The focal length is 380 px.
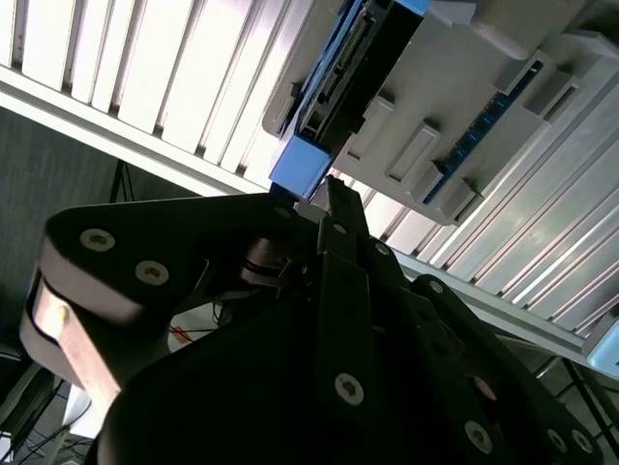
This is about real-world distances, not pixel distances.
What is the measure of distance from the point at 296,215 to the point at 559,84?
27.6cm

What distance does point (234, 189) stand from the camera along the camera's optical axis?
1.208 ft

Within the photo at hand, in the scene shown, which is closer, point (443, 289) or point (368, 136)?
point (443, 289)

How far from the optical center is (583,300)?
431 millimetres

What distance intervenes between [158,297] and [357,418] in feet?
0.136

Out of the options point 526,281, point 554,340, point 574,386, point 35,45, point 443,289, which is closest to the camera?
point 443,289

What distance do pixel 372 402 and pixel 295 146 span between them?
132mm

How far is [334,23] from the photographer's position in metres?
0.282

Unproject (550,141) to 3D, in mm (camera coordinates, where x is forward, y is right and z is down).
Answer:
(333, 212, -77)

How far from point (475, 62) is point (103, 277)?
1.011 feet

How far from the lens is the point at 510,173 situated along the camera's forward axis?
13.74 inches

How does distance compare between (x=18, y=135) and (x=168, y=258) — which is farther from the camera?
(x=18, y=135)

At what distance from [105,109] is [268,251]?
0.292 m

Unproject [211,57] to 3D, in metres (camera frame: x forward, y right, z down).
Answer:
(0.302, -0.077, -0.137)

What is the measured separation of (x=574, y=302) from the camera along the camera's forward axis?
1.420 ft

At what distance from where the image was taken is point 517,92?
28.4 cm

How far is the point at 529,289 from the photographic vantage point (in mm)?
422

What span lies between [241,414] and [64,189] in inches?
58.02

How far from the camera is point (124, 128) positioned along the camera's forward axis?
335mm

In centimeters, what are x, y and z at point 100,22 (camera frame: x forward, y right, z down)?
(29.0, -15.9, -15.9)

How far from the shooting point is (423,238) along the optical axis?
39.2 centimetres

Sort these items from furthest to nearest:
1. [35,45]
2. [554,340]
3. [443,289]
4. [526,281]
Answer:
[554,340] → [526,281] → [35,45] → [443,289]

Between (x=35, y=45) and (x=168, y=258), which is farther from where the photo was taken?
(x=35, y=45)
